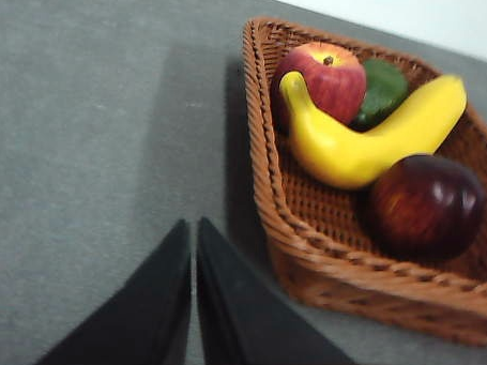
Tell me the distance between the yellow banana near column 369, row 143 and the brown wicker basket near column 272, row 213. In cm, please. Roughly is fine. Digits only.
13
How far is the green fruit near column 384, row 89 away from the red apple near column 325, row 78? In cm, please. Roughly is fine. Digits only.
8
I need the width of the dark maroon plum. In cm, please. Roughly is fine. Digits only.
7
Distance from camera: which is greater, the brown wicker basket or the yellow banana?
yellow banana
